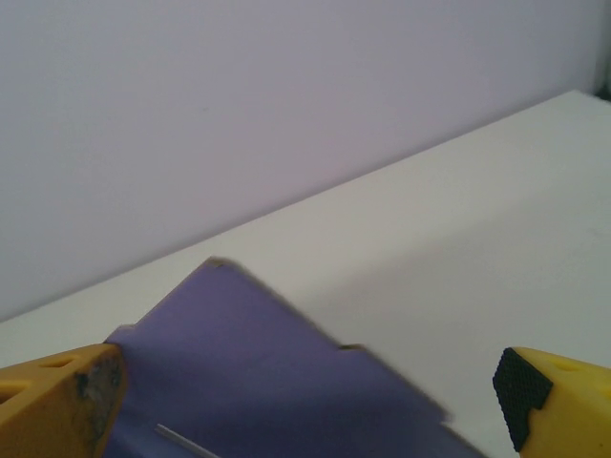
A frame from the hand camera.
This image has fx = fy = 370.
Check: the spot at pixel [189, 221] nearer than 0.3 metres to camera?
No
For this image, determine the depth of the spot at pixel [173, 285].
Roughly 0.506 metres
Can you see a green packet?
No
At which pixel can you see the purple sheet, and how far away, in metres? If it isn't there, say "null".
[268, 383], 0.096 metres
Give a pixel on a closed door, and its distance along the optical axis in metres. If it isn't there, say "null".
null
